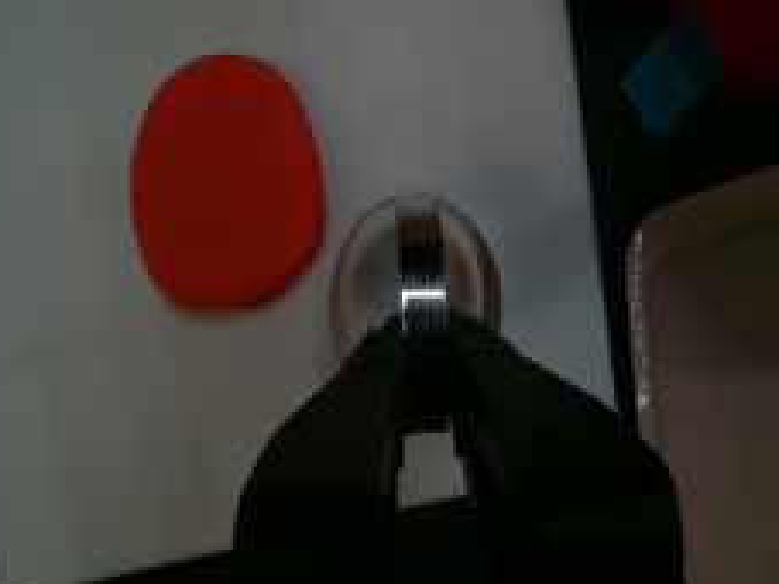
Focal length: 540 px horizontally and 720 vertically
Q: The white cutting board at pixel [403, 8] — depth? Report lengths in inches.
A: In this image, the depth of the white cutting board at pixel [403, 8] is roughly 8.5 in.
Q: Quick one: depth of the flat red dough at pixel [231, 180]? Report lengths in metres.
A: Looking through the camera, the flat red dough at pixel [231, 180] is about 0.218 m away.
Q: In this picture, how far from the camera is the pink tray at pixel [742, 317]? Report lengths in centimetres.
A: The depth of the pink tray at pixel [742, 317] is 23.6 cm.
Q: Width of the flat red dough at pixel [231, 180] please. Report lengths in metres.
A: Measured across, the flat red dough at pixel [231, 180] comes to 0.079 m.
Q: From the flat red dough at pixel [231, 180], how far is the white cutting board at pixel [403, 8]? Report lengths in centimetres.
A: The 3D distance between the flat red dough at pixel [231, 180] and the white cutting board at pixel [403, 8] comes to 8.7 cm.
